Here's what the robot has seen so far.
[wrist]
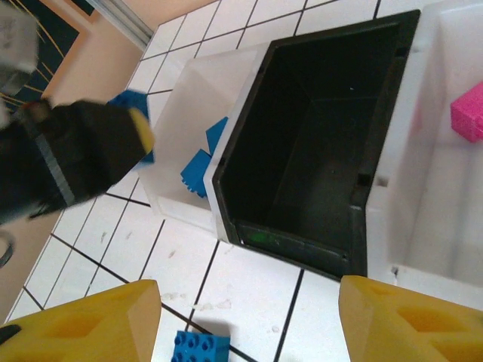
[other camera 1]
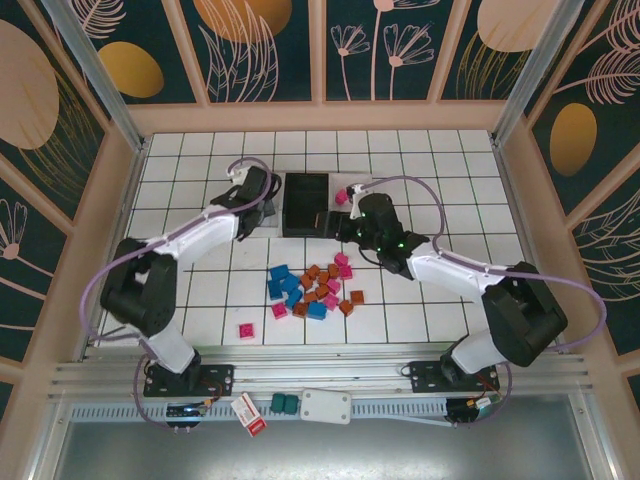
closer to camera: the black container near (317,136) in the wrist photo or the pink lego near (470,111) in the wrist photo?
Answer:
The pink lego, it seems.
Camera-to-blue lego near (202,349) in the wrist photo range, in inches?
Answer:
9.7 inches, roughly.
